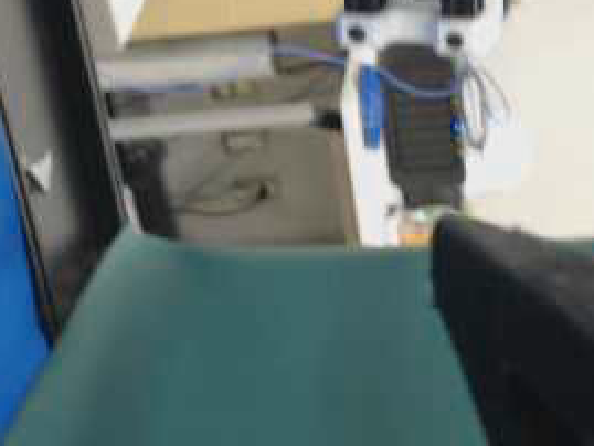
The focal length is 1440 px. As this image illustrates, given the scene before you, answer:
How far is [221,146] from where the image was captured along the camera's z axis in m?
2.673

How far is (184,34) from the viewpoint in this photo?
2330mm

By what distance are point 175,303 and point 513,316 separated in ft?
2.518

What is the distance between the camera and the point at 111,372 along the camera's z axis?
0.830 meters

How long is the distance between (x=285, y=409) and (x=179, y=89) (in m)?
1.661

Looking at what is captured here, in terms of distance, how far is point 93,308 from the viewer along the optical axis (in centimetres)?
87.6

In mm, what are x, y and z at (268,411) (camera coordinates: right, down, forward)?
(-16, 104, 792)

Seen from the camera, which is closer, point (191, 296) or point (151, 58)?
point (191, 296)

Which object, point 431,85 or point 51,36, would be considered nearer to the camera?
point 51,36

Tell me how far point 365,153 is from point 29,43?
4.614ft

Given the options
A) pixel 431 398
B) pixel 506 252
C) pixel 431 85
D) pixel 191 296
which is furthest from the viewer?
pixel 431 85

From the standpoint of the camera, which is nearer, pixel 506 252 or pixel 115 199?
pixel 506 252

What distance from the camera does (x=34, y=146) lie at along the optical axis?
83.9 cm

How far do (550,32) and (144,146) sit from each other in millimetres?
1332

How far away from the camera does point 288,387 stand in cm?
81.3

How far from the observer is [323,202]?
268.6 cm

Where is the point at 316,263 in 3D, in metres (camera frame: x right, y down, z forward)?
(0.013, 0.026, 0.931)

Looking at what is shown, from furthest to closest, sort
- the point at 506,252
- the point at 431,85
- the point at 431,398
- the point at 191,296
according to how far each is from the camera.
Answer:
the point at 431,85 > the point at 191,296 > the point at 431,398 > the point at 506,252

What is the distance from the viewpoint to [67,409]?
2.611 ft

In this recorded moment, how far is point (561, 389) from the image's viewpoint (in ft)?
0.399

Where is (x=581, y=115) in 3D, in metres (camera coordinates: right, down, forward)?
(0.696, -0.263, 3.543)

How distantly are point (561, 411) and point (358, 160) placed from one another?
6.891 feet

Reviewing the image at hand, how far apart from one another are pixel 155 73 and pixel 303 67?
24.5 centimetres
